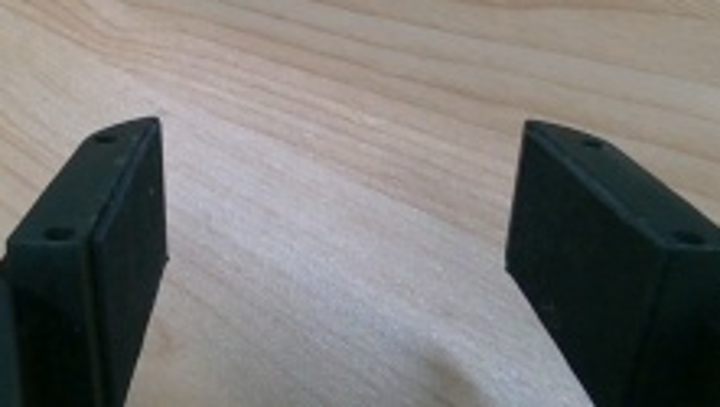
Relative to the camera, point <350, 89> sits at a depth of 6.2 in.
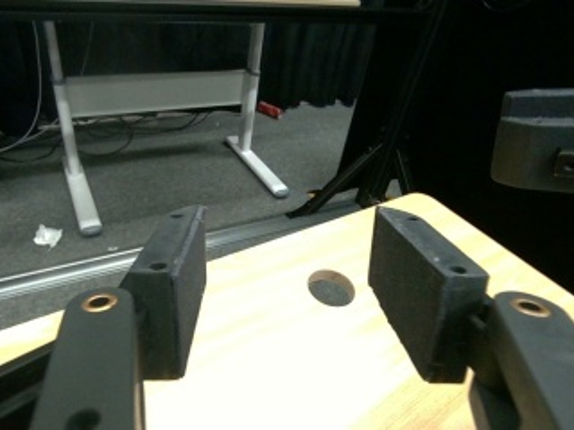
Relative to the camera, point <354, 346> sits at a depth of 14.1 in.
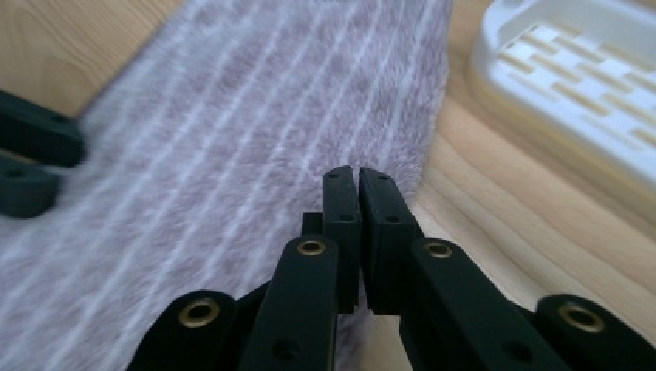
Relative to the camera, point <194, 279> sits at a depth of 3.9 in.
